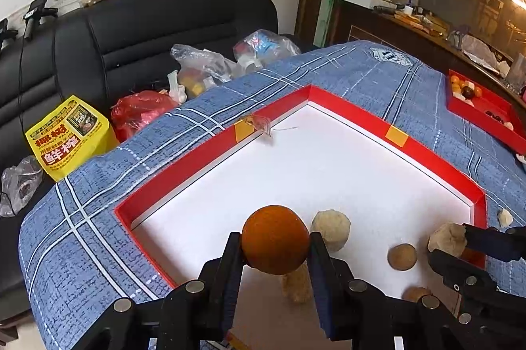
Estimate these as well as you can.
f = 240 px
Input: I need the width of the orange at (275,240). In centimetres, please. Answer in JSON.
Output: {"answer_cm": 3.0}
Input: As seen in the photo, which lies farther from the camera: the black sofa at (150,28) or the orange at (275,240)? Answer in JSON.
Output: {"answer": "black sofa"}
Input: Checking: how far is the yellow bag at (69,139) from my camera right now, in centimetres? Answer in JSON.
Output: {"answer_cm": 50.3}
